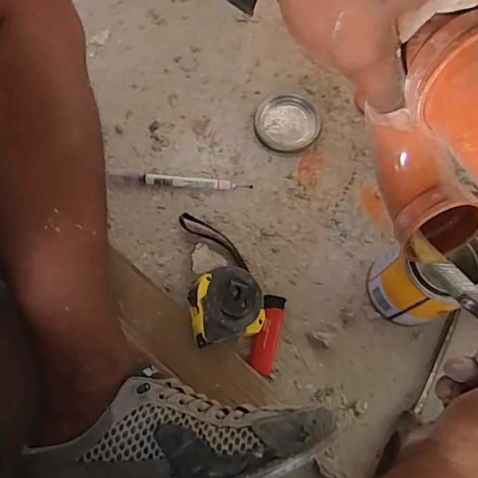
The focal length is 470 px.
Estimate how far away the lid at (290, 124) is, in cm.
54.0
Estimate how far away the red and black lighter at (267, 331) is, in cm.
47.3
